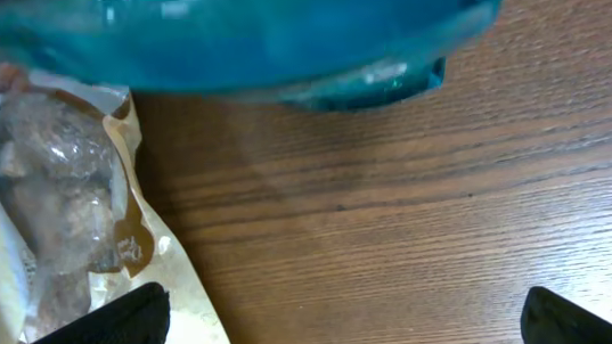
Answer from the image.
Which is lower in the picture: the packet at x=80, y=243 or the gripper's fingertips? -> the gripper's fingertips
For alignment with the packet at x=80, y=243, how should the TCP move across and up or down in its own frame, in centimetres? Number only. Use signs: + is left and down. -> (12.3, 3.1)
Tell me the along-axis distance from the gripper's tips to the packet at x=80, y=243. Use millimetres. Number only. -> 68
